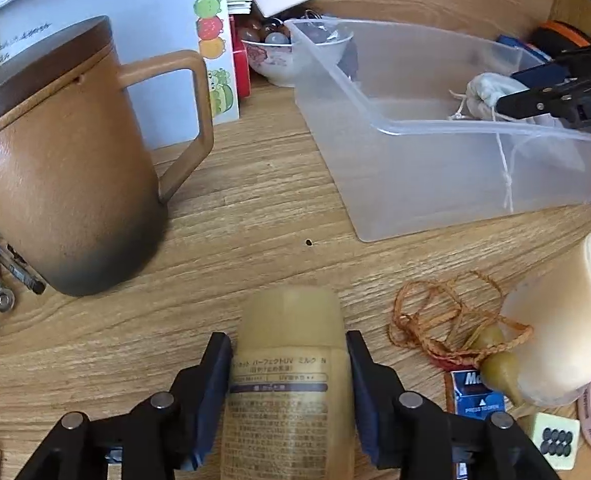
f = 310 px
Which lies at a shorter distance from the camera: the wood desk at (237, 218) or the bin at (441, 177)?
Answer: bin
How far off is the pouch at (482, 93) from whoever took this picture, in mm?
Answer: 189
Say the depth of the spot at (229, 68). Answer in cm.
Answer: 19.5
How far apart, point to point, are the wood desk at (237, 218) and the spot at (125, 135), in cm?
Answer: 7.7
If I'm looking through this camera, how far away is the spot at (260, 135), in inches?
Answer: 8.5
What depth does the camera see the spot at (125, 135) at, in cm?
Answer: 10.7
